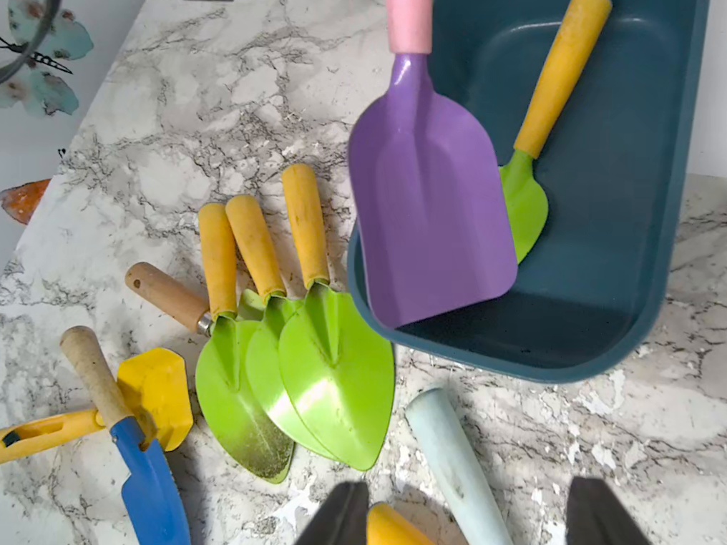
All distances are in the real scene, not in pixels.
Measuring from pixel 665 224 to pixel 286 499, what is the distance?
27.3 cm

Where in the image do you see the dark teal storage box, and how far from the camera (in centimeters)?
[604, 257], 25.2 centimeters

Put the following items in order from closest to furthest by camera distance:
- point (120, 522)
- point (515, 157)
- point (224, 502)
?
point (515, 157), point (224, 502), point (120, 522)

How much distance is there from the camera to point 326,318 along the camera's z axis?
32.4cm

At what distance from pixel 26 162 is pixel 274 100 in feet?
1.267

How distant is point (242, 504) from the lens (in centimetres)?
34.8

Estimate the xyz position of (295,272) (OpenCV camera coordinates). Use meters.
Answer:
(-0.047, -0.001, 0.381)

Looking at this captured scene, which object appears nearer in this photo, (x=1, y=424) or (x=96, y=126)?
(x=1, y=424)

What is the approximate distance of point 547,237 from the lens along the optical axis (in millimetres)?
275

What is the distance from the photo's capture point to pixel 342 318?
0.315 m

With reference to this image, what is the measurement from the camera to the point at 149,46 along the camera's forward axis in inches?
23.78

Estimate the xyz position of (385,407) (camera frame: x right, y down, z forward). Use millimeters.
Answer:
(17, 77, 306)

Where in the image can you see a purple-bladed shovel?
[433, 199]

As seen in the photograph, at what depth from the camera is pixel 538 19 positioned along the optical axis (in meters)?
0.312

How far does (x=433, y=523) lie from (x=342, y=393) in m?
0.086

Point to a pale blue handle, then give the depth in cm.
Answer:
(464, 482), 24.9 cm

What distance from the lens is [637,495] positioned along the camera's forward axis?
220 mm

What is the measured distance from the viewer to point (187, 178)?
48.7cm

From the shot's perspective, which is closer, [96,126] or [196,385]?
[196,385]

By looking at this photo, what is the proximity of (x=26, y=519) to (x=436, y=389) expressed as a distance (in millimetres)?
381
